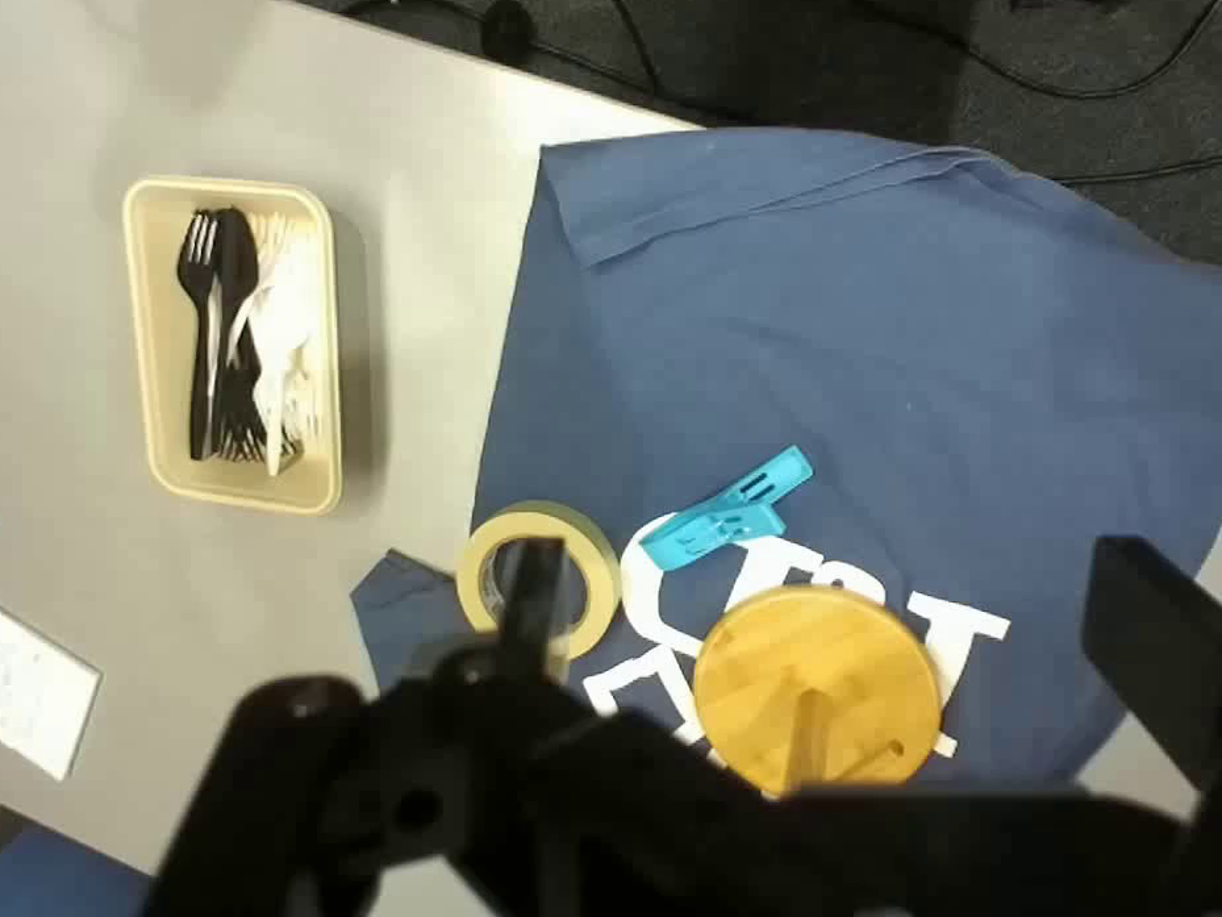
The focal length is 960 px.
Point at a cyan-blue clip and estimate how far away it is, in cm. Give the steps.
Location: (722, 512)
Edge pixels: (657, 565), (811, 475)
Span in pixels = sqrt((811 - 657)^2 + (565 - 475)^2) = 178 px
True span ≈ 12.2 cm
Distance from the camera = focal length * true span / span in pixels = 960 * 12.2 / 178 = 65.8 cm
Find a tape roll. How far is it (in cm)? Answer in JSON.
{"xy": [539, 582], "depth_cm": 13.8}
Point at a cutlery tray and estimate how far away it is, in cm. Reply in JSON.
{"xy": [233, 482], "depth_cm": 70.3}
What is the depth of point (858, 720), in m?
0.637
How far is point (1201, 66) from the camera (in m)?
1.142
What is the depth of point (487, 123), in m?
0.599
